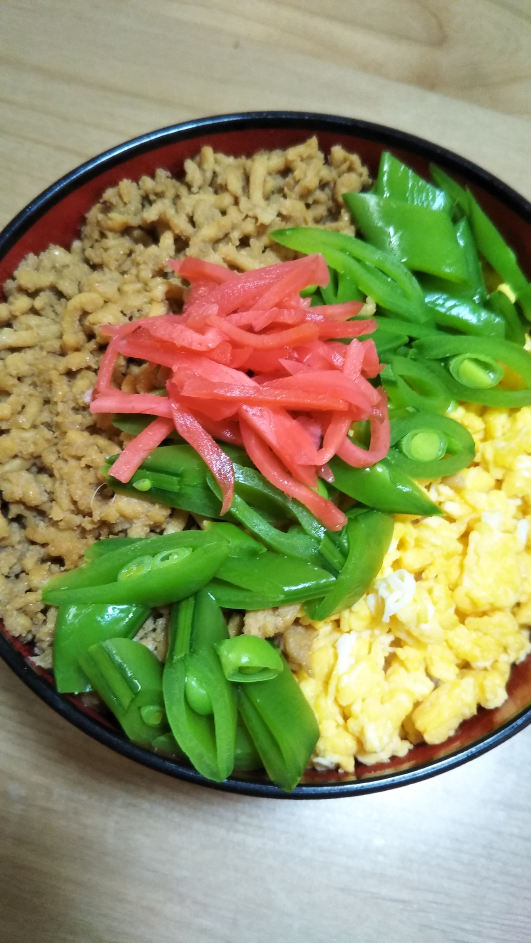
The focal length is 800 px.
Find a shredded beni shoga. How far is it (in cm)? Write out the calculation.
Position in the image: (255, 378)
Edge pixels: (102, 330), (385, 412)
Apparent size = √((385 - 102)² + (412 - 330)²) = 295 px
Actual size ≈ 6.7 cm
Distance from the camera = focal length × actual size / apparent size = 800 × 6.7 / 295 = 18.2 cm
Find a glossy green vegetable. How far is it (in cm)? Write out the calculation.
Position in the image: (200, 686)
Edge pixels: (189, 596), (210, 777)
Apparent size = √((210 - 189)² + (777 - 596)²) = 182 px
Actual size ≈ 4.0 cm
Distance from the camera = focal length × actual size / apparent size = 800 × 4.0 / 182 = 17.6 cm
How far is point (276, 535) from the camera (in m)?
0.183
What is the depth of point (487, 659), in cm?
19.8
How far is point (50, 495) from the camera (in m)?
0.192
